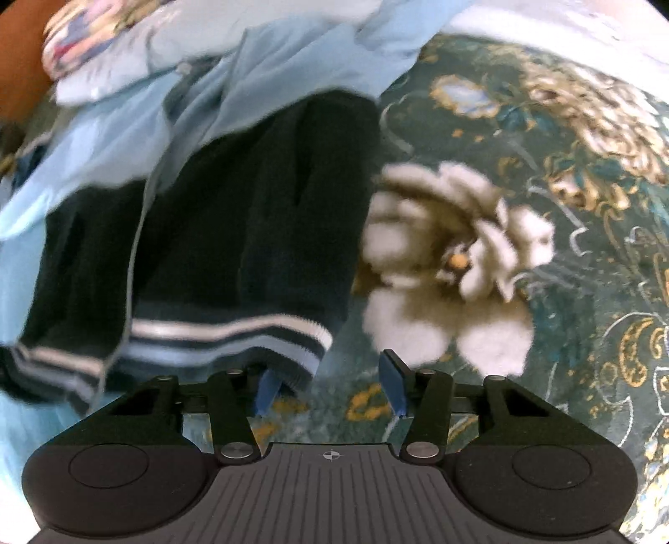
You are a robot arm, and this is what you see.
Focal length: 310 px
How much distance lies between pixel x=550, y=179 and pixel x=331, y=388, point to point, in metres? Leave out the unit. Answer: 0.234
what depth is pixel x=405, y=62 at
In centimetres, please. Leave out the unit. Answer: 25.3
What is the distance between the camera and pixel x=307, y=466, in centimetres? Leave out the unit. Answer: 5.3
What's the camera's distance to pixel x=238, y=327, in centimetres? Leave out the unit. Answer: 15.7
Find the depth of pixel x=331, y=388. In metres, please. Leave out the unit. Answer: 0.164
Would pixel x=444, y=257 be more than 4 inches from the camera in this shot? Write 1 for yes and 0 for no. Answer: 1
